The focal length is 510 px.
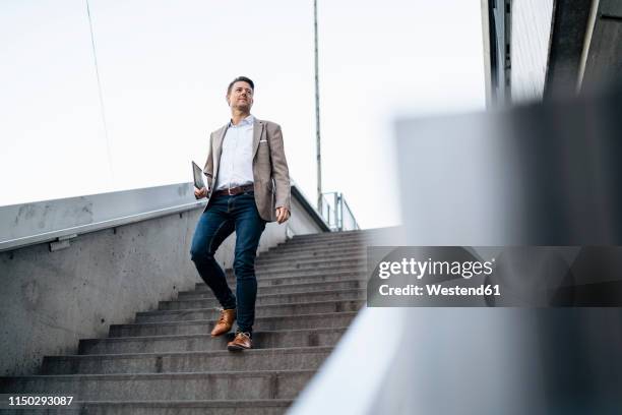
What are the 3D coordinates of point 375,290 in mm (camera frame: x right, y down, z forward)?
(165, 212, 1312)

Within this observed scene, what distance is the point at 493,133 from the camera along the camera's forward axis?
1250mm

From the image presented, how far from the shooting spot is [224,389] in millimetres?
2445

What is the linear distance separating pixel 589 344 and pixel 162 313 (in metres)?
3.57

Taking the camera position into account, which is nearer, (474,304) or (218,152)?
(474,304)

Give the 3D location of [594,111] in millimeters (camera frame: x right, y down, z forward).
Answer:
(660, -224, 1196)

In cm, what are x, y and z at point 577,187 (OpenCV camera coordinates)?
(61, -5, 118)

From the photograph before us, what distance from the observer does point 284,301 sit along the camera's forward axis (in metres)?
3.99

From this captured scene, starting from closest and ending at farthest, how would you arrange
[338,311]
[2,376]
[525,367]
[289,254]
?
[525,367], [2,376], [338,311], [289,254]

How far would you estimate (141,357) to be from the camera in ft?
9.57

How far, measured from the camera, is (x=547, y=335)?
1.13 metres

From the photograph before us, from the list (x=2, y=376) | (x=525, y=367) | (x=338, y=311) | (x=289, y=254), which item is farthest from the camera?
(x=289, y=254)

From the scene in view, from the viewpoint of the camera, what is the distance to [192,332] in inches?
138

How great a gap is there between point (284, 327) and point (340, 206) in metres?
10.1

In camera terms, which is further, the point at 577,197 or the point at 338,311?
the point at 338,311

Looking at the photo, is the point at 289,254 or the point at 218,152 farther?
the point at 289,254

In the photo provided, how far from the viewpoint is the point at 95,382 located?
2.62 metres

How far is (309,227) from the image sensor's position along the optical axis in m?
10.7

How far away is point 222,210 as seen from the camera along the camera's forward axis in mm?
2990

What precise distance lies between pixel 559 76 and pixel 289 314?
2.32 meters

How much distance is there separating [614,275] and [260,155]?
2.17 meters

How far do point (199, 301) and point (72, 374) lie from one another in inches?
62.3

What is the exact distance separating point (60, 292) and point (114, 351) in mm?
559
